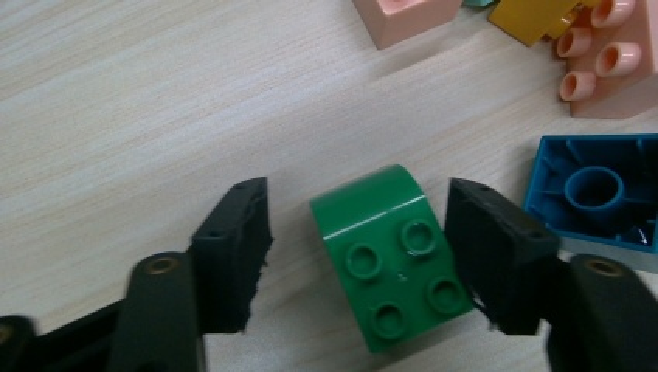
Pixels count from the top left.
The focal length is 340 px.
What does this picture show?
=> A black two-fingered gripper is positioned around a green toy brick on a pale wood-grain surface, with peach, yellow and blue bricks nearby.
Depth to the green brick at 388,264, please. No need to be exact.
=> about 9 cm
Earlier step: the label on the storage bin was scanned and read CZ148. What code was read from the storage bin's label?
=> The storage bin's label read CZ148.
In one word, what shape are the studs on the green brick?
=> Round
